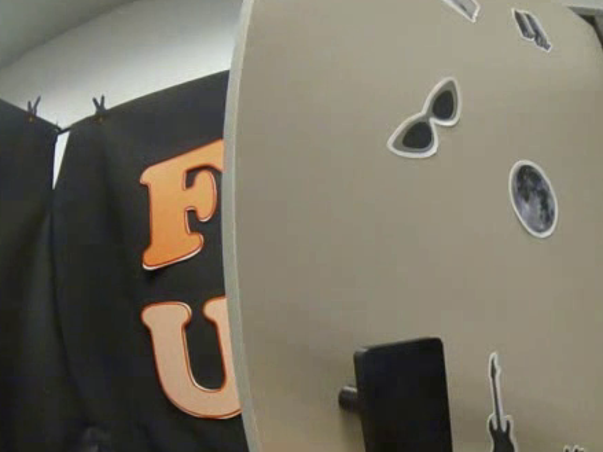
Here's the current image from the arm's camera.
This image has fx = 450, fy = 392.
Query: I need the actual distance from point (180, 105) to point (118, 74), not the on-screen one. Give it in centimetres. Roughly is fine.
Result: Best guess: 42 cm.
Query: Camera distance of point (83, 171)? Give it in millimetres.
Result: Depth: 1159 mm.
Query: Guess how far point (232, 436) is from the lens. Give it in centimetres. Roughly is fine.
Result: 84 cm, roughly.
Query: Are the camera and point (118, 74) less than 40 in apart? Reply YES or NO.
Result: NO
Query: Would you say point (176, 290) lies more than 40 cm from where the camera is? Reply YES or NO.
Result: YES
